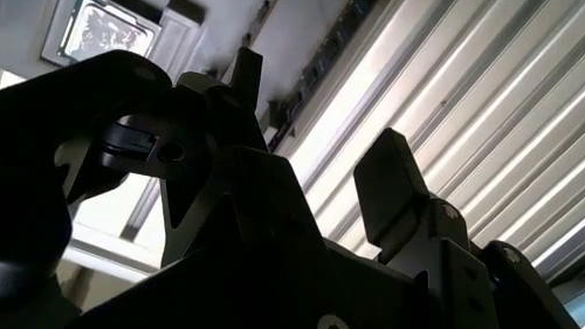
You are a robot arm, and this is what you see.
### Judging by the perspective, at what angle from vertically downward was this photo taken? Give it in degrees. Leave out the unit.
37

